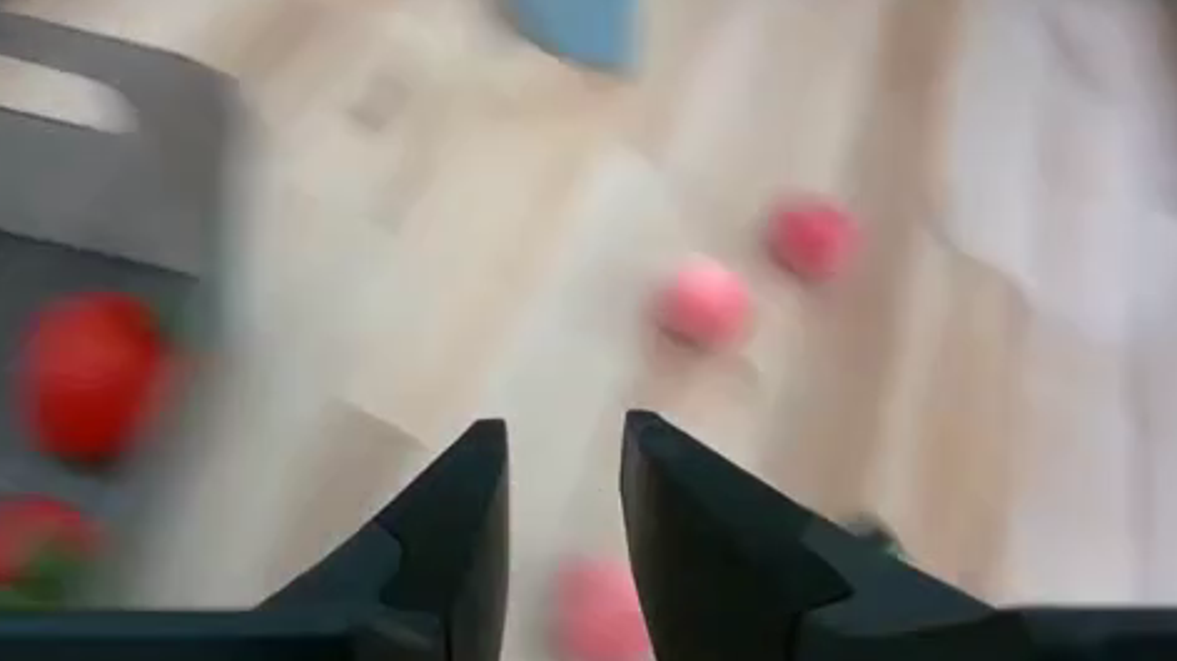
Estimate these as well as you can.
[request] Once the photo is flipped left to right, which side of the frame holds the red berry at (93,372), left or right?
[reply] right
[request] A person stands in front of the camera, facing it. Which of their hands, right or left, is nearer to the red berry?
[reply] right
